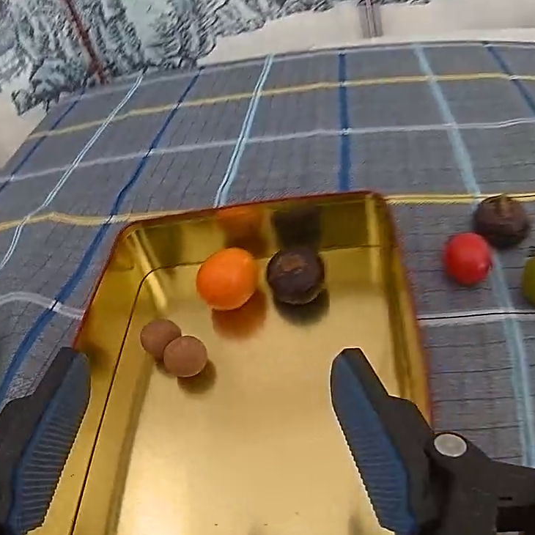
The true width of the orange at [226, 278] is 0.040 m.
The distance from the dark fruit at [499, 219] to the gold tin tray at [210, 503] is 0.243 m.
Comparing the orange at [226, 278] with the gold tin tray, the nearer to the camera is the gold tin tray.
